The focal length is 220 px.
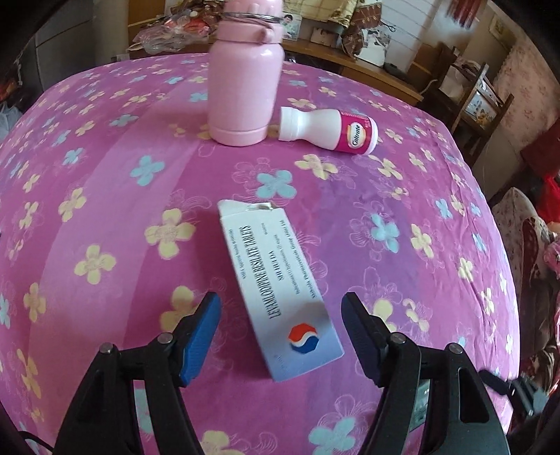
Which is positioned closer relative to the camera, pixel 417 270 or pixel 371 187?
pixel 417 270

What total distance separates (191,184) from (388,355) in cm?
18.2

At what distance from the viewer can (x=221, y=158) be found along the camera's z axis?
0.623 ft

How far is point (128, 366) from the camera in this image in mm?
58

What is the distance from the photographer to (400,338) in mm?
71

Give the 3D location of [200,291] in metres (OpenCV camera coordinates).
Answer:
(-0.052, 0.033, 0.131)

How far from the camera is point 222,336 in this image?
0.120 m

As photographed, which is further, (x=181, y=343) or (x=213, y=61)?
(x=213, y=61)

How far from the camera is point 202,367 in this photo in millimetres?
108

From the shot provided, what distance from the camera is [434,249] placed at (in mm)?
191

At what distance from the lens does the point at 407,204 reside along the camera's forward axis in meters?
0.213

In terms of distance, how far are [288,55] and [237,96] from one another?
1200 mm

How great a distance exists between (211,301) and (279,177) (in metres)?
0.130

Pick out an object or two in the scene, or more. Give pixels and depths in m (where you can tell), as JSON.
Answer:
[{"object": "pink flask", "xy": [244, 87], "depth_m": 0.145}, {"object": "wooden chair", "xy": [480, 102]}]

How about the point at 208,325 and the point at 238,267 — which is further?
the point at 238,267

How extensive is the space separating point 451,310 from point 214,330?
0.219 metres

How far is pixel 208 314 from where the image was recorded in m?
0.095

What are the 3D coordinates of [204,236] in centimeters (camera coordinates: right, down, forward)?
(-5.4, -0.3, 14.9)
